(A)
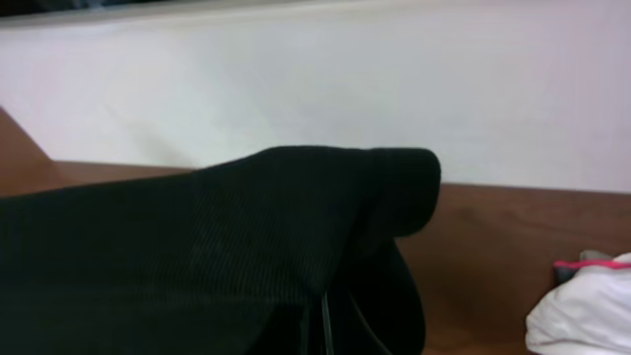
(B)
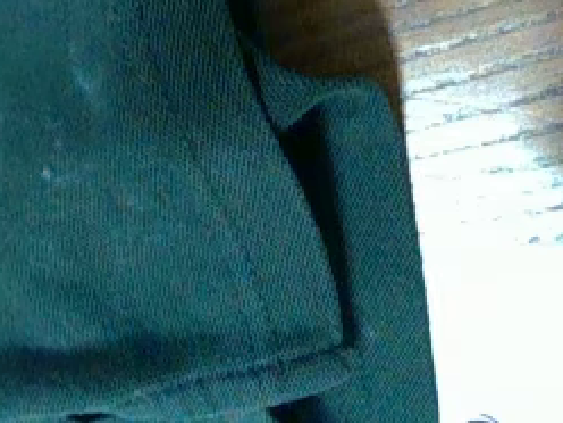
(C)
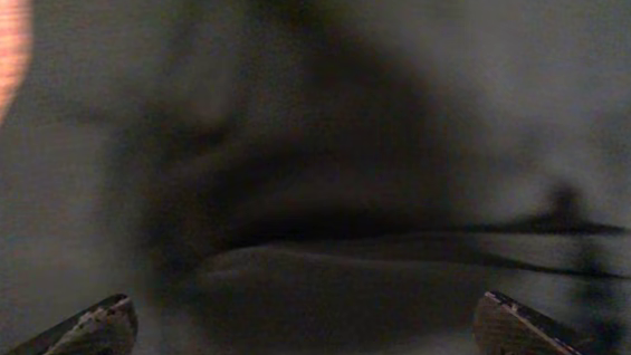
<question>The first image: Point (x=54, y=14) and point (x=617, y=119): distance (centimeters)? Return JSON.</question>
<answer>{"result_cm": 103.2}</answer>
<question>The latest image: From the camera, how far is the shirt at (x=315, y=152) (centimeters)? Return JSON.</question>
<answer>{"result_cm": 15.1}</answer>
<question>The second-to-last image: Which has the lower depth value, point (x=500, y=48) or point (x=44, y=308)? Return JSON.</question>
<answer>{"result": "point (x=500, y=48)"}</answer>
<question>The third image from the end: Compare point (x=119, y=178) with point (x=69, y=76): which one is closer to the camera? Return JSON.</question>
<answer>{"result": "point (x=69, y=76)"}</answer>
